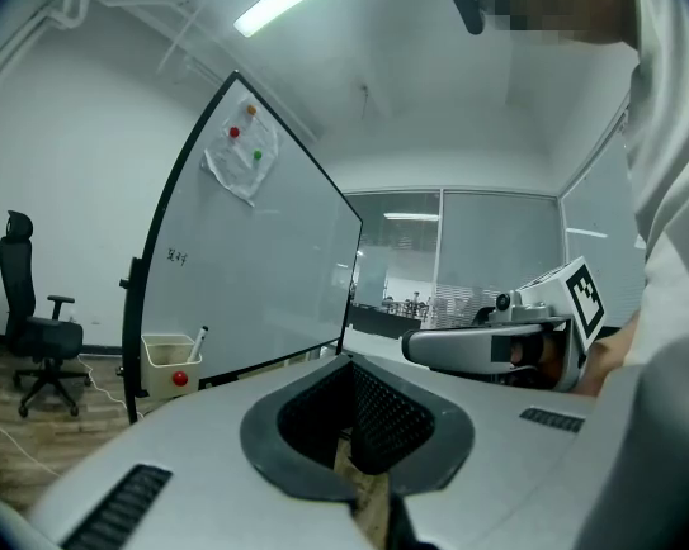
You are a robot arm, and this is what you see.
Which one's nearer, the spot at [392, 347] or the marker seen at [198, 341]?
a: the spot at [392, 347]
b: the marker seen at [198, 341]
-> b
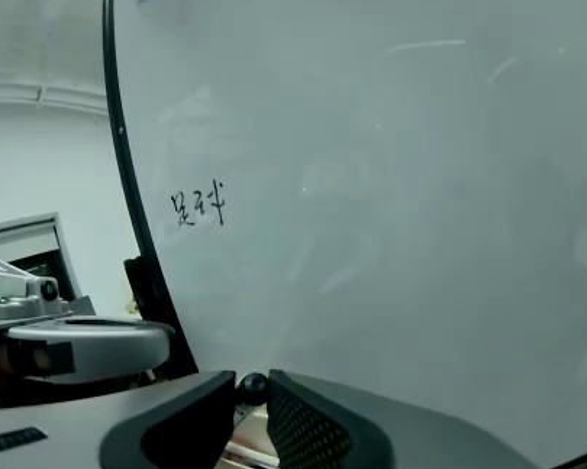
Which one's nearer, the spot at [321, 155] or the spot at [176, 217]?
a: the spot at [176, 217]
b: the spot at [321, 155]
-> b
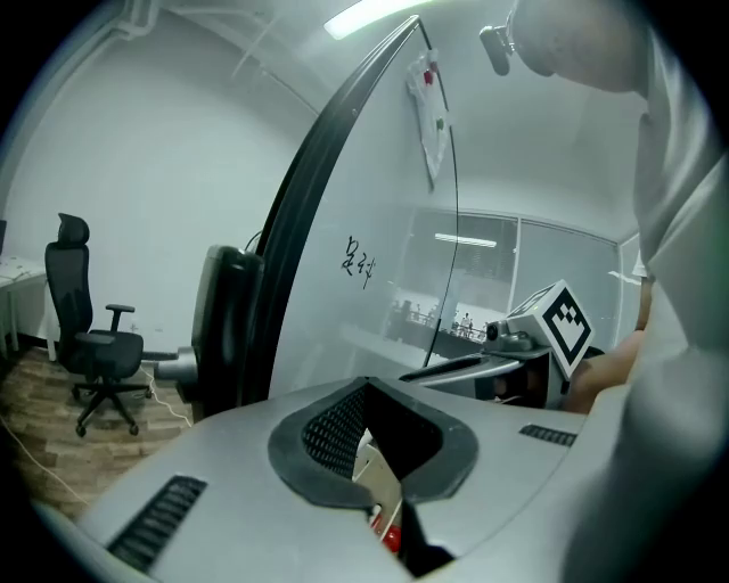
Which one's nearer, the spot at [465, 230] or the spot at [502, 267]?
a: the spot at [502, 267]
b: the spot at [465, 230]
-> a
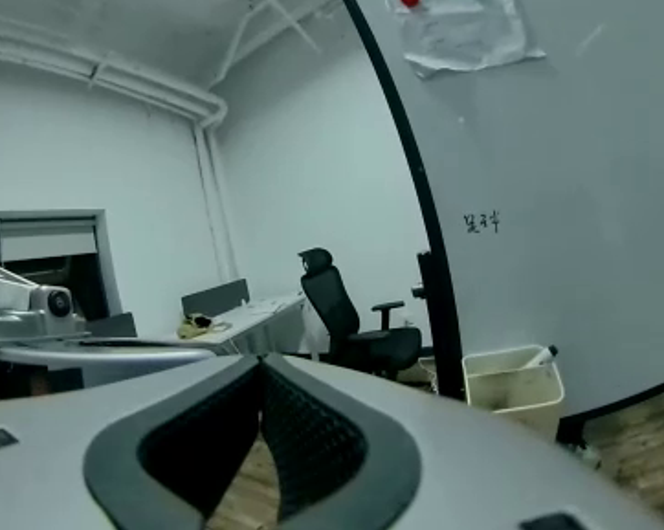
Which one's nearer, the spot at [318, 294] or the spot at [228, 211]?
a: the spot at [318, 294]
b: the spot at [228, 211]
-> a
